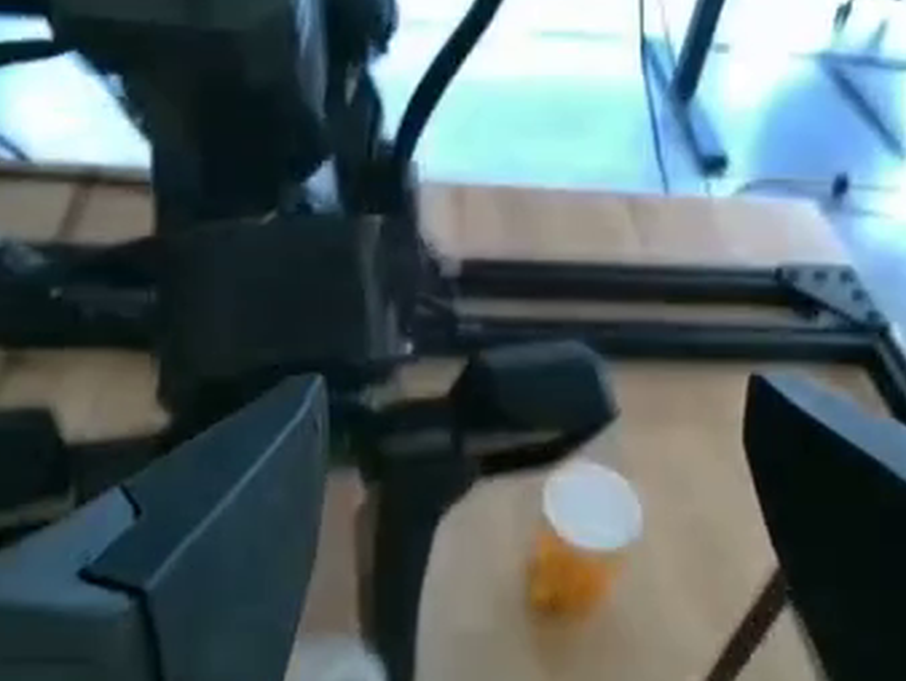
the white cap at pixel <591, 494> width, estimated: 4.3 centimeters
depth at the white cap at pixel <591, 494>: 39.4 centimeters
